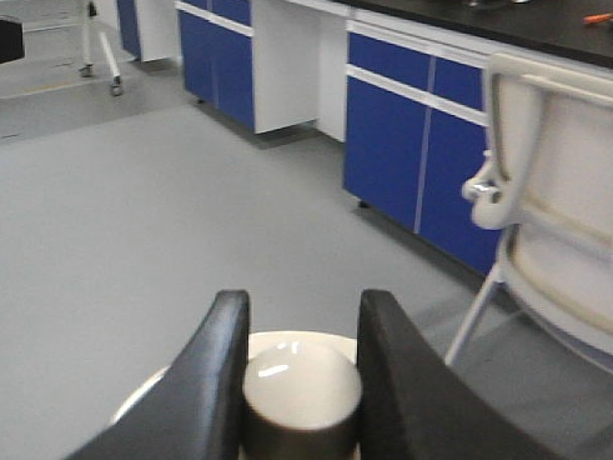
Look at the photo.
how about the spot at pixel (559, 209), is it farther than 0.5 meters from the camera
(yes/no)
Yes
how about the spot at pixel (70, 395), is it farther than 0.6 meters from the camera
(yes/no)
Yes
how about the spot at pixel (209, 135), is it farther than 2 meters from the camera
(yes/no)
Yes
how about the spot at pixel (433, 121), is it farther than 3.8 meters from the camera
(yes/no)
No
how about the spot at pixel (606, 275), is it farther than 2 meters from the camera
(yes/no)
No
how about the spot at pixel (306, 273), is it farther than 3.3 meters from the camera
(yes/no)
No
